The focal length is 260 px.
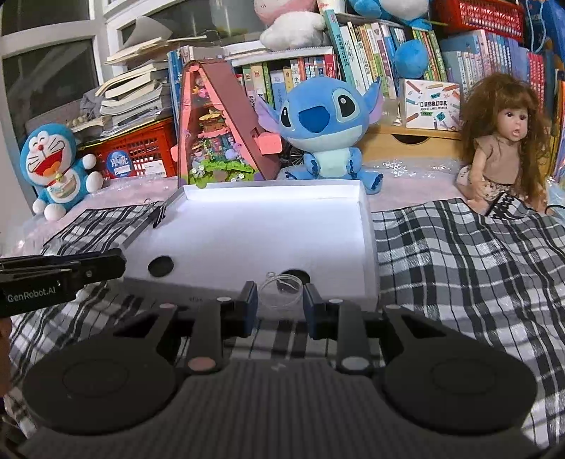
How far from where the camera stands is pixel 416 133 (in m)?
0.430

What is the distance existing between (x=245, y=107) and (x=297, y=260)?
30.1cm

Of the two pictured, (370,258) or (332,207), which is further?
(332,207)

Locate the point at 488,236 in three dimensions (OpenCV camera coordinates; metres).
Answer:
(0.268, 0.015, 0.258)

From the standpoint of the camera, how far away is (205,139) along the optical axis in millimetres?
443

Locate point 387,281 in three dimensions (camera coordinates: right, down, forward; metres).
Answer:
(0.108, 0.057, 0.243)

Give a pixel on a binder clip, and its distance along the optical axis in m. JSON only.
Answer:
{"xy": [156, 214], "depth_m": 0.368}

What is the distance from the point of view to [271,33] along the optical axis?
0.455 metres

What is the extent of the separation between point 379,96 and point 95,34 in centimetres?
92.3

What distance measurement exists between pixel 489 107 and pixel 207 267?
1.567 feet

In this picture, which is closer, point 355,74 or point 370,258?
point 370,258

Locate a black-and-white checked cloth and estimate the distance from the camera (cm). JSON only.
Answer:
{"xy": [459, 254], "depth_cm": 24.8}

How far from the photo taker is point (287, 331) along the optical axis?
0.695ft

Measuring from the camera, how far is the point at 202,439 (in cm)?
3.3

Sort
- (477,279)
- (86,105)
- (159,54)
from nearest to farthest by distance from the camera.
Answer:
(477,279) < (159,54) < (86,105)

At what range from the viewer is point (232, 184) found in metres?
0.416

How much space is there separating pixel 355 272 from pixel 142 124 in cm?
51.3

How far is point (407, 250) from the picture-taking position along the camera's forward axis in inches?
10.49

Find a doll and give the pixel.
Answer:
(501, 152)

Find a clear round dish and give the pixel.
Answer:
[280,289]

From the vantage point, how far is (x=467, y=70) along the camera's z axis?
343mm
